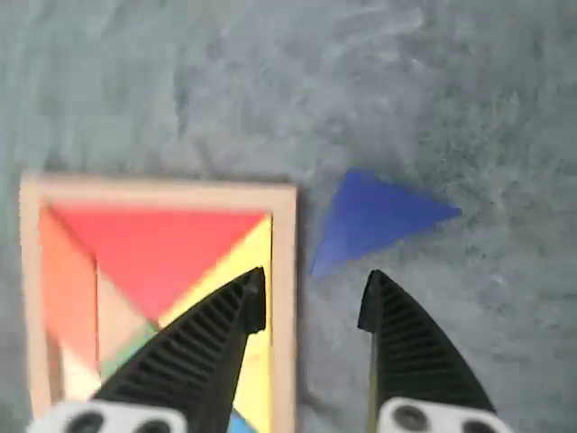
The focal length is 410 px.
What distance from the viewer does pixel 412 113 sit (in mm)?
167

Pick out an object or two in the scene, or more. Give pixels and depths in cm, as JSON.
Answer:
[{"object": "blue triangle", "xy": [375, 220], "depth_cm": 16.5}]

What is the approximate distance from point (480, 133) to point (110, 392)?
15.5 cm

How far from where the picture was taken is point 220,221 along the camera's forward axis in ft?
0.567

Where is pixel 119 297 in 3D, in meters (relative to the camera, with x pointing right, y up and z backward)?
(-0.073, -0.038, -0.182)

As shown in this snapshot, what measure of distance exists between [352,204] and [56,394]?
0.164 meters

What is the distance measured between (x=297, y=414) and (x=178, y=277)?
0.269ft

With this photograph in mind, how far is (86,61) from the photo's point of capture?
0.608 feet

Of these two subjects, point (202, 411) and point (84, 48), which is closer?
point (202, 411)

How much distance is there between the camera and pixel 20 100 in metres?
0.192

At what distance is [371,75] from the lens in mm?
168

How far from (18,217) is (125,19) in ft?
0.346

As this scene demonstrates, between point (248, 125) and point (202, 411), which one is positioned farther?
point (248, 125)

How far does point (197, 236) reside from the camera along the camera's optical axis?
174mm

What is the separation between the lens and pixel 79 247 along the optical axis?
0.599 feet

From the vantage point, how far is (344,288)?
0.581ft

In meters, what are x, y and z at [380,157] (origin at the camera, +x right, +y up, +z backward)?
(0.040, 0.023, -0.170)
